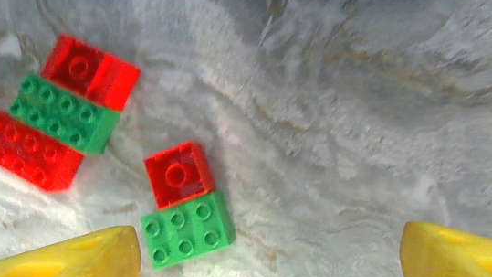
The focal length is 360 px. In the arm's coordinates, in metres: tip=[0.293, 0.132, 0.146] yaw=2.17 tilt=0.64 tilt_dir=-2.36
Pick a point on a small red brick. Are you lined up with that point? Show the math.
Small red brick: pixel (178, 173)
Where the gripper would land if it went straight down: (299, 203)
Error right in the image ≈ -0.070 m
Error up in the image ≈ 0.020 m
Image right, in the arm's axes = (cos(yaw), sin(yaw)) = (cos(2.17), sin(2.17)) = (-0.564, 0.826)
Image up, in the arm's axes = (-sin(yaw), cos(yaw)) = (-0.826, -0.564)
Move = error right × image right + error up × image up = -0.070 × (-0.564, 0.826) + 0.020 × (-0.826, -0.564) = (0.023, -0.069) m
Target = tip + move = (0.293, 0.132) + (0.023, -0.069) = (0.316, 0.063) m
Length of the move = √(0.023² + (-0.069)²) = 0.073 m
Lined up (within 0.02 m)? 0.073 ≥ 0.02, so no
